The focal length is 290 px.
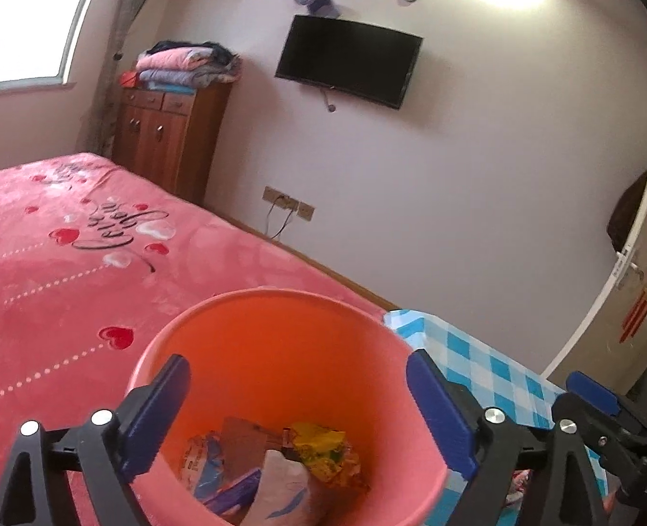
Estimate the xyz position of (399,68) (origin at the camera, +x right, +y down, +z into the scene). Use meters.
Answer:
(0.385, -0.941, 1.157)

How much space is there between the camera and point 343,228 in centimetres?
164.7

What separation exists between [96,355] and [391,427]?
1.384ft

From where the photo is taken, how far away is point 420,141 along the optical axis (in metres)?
1.331

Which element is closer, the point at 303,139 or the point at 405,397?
the point at 405,397

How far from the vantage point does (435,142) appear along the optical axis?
4.268ft

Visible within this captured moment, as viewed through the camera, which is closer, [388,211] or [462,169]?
[462,169]

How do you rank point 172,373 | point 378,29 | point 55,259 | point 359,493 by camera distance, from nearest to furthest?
1. point 172,373
2. point 359,493
3. point 55,259
4. point 378,29

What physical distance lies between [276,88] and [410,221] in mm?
1096

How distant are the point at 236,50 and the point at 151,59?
561 millimetres

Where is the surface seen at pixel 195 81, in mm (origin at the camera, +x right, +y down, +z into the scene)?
(-687, -1033, 1301)

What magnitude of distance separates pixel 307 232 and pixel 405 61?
1118 millimetres

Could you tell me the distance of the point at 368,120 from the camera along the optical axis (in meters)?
1.395

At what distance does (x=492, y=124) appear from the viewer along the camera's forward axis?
1152 mm

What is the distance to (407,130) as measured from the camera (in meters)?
1.338

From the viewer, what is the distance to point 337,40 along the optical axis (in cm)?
121.0

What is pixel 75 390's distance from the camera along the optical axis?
268mm

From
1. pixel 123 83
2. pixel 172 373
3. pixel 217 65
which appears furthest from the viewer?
pixel 123 83

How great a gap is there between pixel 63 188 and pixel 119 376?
2.738ft

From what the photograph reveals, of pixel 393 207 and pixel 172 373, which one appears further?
pixel 393 207

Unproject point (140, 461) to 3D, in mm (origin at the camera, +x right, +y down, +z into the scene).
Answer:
(-50, 56, 56)

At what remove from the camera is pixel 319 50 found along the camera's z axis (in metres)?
1.265

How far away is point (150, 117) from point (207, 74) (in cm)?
57.2
